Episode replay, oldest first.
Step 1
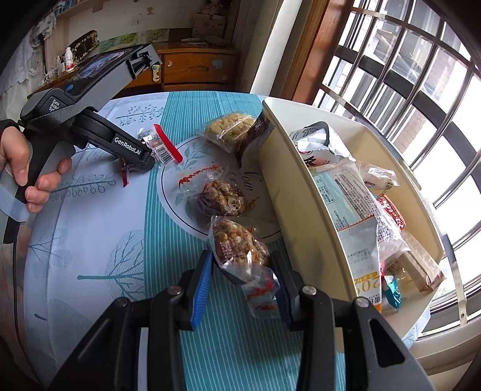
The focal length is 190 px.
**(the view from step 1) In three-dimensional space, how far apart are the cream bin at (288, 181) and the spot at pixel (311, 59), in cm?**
approx. 62.6 centimetres

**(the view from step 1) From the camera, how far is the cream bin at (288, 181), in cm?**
approx. 17.8 centimetres

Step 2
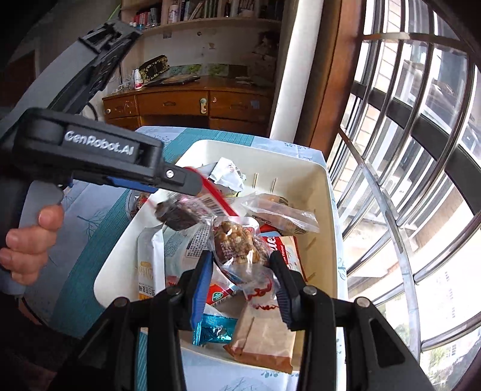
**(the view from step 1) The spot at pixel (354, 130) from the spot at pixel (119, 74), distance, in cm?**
approx. 38.6 centimetres

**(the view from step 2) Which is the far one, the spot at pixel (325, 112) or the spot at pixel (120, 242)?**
the spot at pixel (325, 112)

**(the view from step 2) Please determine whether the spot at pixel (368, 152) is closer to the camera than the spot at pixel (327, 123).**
yes

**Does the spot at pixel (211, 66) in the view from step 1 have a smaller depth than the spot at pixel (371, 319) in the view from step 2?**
no

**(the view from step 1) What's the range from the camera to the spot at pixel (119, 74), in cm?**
approx. 9.8 centimetres

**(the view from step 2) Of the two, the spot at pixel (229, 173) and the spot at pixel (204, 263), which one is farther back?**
the spot at pixel (229, 173)

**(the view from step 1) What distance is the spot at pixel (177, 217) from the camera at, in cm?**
approx. 19.7 centimetres

